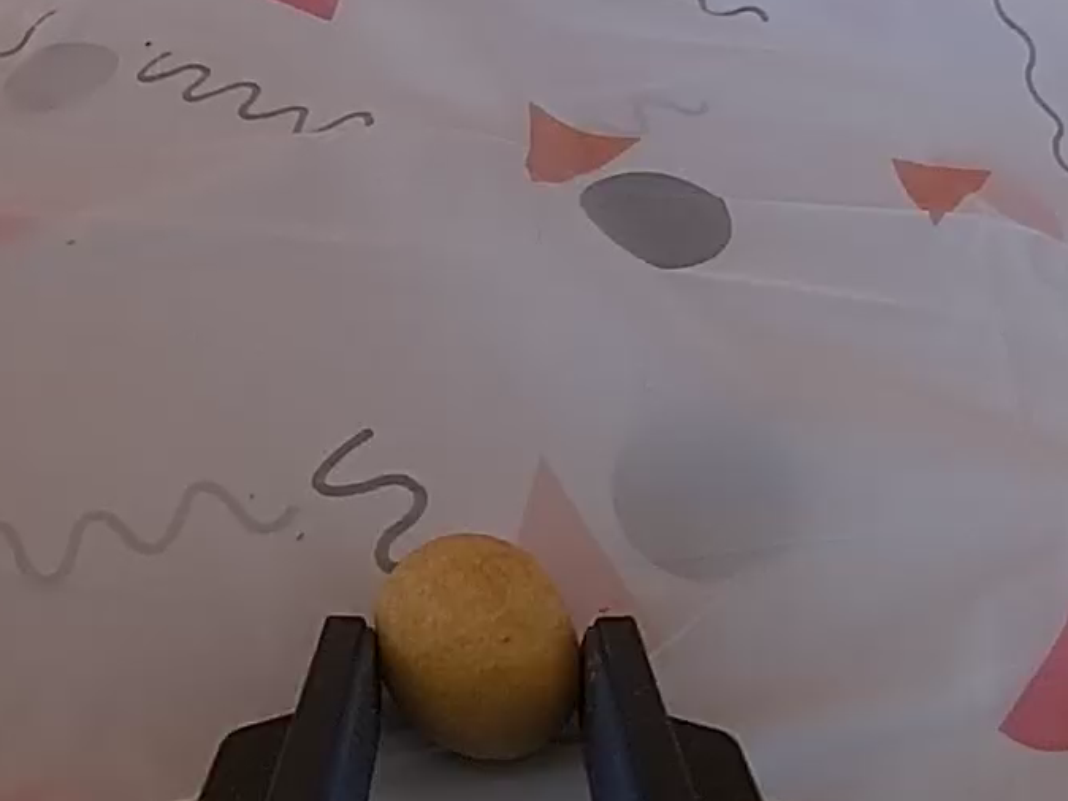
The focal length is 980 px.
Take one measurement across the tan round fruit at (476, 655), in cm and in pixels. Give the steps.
True span ≈ 2.9 cm
Edges: (476, 533), (476, 762)
Apparent span = 762 − 533 = 229 px
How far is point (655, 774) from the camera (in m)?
0.09
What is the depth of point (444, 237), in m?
0.18
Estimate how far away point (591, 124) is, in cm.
20.6
